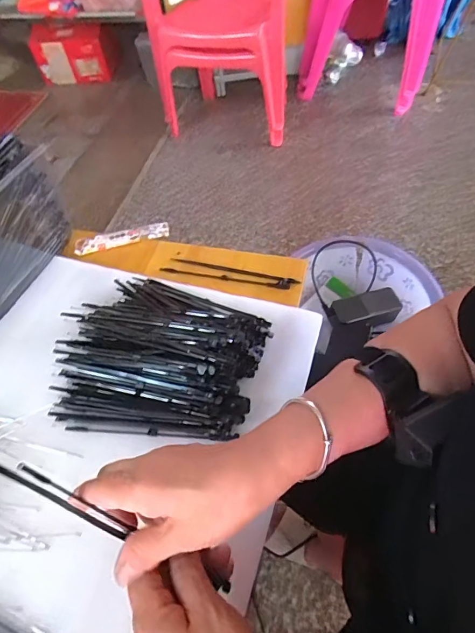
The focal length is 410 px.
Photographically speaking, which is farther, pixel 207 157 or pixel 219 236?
pixel 207 157

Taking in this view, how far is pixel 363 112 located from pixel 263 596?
1646 mm

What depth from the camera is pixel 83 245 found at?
579 mm

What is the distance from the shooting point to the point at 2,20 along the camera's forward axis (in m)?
2.019

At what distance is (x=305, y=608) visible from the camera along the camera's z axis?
0.719m

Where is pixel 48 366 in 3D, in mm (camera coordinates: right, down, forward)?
(-208, 55, 447)

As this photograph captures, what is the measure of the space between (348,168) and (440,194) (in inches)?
12.65

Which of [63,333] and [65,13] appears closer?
[63,333]

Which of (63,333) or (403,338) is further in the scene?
(63,333)

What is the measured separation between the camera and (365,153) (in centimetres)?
145.4

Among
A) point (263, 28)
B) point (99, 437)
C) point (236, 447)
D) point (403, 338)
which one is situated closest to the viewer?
point (236, 447)

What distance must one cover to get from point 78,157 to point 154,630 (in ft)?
6.144

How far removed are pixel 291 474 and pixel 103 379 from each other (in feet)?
0.776

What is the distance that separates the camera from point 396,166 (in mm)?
1404

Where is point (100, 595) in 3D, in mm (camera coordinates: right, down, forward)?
(-112, 229, 334)

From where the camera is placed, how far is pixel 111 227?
1.350 meters

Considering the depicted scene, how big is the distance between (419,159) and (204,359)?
4.493ft

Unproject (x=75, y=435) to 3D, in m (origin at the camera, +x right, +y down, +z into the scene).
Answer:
(-0.163, 0.119, 0.408)

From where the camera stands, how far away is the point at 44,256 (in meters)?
0.552

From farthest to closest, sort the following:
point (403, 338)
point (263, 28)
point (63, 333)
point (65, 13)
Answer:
point (65, 13), point (263, 28), point (63, 333), point (403, 338)

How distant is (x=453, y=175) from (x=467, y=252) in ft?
1.151

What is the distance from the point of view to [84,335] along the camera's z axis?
448 millimetres

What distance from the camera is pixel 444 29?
186.7 centimetres
